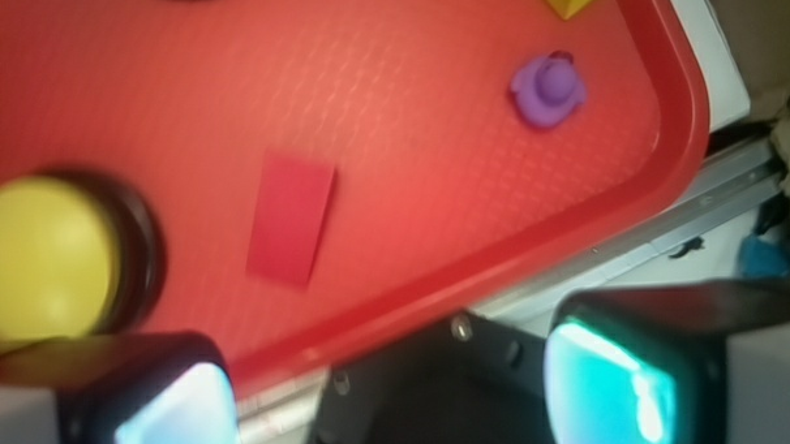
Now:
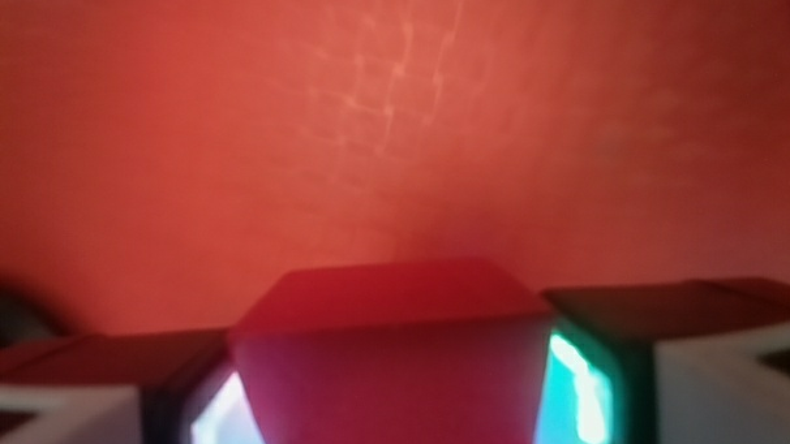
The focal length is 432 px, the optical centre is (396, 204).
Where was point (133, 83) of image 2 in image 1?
[203, 64]
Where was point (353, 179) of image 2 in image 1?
[309, 130]
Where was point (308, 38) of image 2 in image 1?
[298, 60]
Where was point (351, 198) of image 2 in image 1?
[307, 139]
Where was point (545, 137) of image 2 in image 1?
[400, 125]
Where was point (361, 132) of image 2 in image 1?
[317, 108]
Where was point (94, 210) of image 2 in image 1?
[167, 124]
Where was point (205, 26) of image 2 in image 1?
[247, 44]
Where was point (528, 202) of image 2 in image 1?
[388, 153]
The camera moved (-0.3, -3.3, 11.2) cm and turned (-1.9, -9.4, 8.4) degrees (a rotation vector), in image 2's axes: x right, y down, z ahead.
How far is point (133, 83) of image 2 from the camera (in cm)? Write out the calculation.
In image 1: (203, 64)
Lens distortion: too large to triangulate
Depth by eye ≈ 10.4 cm
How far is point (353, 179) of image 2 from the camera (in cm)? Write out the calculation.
In image 1: (309, 130)
Lens distortion: small
Corrected for the turn = (309, 130) rotated by (1.9, 9.4, -8.4) degrees = (370, 125)
Shift in y = 125 − 179 = -54 px
Pixels from centre = 125 − 204 = -79 px
Depth = (focal length × move down − pixels from centre × move ahead) / shift = (432 × (-3.3) − (-79) × 11.2) / (-54) = (-1425.6 − (-884.8)) / (-54) = -540.8 / (-54) = 10.0 cm
